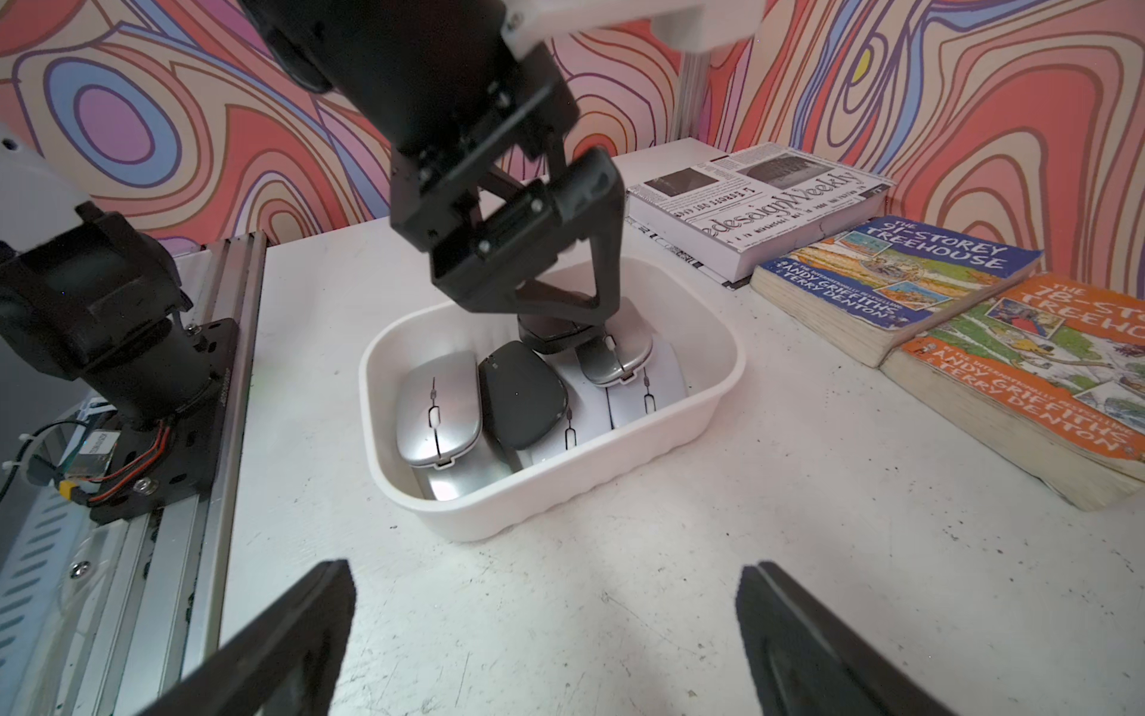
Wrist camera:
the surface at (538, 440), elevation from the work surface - 2.4 centimeters.
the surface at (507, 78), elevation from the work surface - 22.0 centimeters.
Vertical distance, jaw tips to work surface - 14.7 centimeters.
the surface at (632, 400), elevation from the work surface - 2.5 centimeters.
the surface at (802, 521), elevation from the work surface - 0.0 centimeters.
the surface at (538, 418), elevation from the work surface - 3.4 centimeters.
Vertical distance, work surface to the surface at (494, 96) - 21.6 centimeters.
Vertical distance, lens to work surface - 24.9 centimeters.
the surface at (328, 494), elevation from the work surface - 0.0 centimeters.
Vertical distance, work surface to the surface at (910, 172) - 4.3 centimeters.
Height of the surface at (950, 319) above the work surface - 2.6 centimeters.
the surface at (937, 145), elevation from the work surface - 7.4 centimeters.
